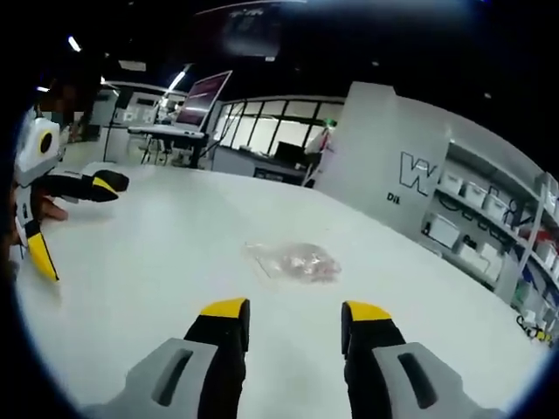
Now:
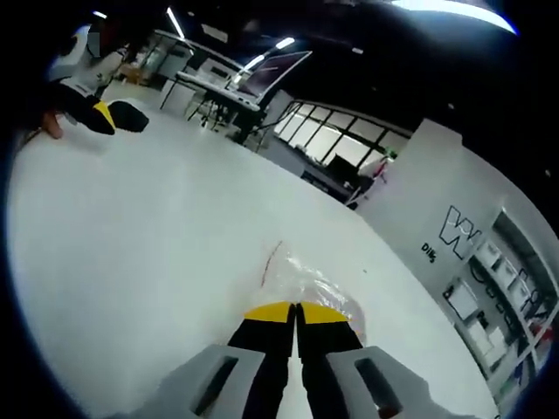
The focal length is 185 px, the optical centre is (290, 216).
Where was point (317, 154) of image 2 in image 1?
[262, 148]
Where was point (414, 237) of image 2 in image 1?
[377, 192]
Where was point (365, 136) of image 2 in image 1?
[301, 115]
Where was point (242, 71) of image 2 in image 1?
[167, 93]
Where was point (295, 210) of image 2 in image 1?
[255, 207]
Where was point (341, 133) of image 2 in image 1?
[278, 120]
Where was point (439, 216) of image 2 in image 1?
[394, 165]
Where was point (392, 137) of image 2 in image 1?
[327, 107]
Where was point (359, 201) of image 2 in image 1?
[314, 177]
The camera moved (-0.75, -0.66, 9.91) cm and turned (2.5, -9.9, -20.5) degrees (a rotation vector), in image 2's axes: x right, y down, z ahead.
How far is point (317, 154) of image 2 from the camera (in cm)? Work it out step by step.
In image 1: (262, 148)
Lens distortion: small
Without the rotation = (262, 148) rotated by (-2.5, 9.9, 20.5) degrees = (317, 157)
Shift in y = 157 - 154 = 3 px, too small to triangulate
Depth by eye ≈ 451.0 cm
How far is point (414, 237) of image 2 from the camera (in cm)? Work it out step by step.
In image 1: (377, 192)
Lens distortion: too large to triangulate
Depth by eye ≈ 211.4 cm
